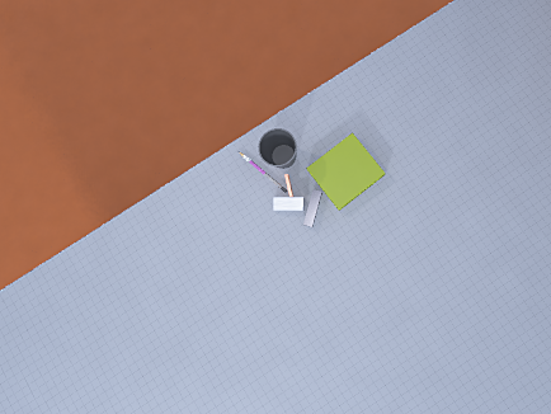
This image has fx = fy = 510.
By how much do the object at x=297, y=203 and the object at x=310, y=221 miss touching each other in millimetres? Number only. 9
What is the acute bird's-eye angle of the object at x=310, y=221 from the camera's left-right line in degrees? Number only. 74
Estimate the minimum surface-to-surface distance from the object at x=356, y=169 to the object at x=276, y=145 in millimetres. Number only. 31
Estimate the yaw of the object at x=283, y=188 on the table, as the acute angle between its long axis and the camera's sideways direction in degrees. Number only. 41
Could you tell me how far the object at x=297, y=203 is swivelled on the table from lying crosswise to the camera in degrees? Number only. 1
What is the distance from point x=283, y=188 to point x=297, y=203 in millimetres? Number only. 52
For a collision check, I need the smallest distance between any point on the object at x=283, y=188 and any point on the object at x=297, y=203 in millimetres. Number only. 12
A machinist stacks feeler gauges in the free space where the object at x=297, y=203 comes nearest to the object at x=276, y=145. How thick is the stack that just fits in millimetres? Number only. 65
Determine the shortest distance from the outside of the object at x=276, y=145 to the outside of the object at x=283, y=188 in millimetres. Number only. 25
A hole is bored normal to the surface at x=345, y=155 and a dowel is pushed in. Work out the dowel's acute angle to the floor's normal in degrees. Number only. 0
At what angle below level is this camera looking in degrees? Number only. 80
